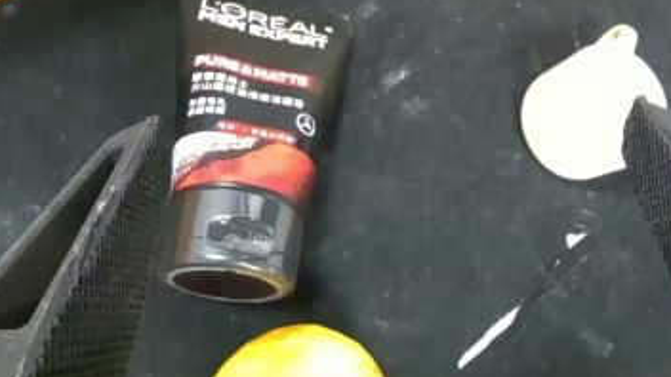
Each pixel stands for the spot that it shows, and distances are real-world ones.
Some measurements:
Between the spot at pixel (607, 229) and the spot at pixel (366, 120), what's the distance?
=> 0.130 m.
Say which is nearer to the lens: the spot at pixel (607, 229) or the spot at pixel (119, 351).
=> The spot at pixel (119, 351).
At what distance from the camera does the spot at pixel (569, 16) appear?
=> 0.313 m.
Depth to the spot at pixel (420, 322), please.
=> 0.263 m.
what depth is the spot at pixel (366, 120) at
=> 0.273 m.
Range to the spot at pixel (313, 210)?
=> 0.260 m.
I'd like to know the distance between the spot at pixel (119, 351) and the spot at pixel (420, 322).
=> 0.182 m.
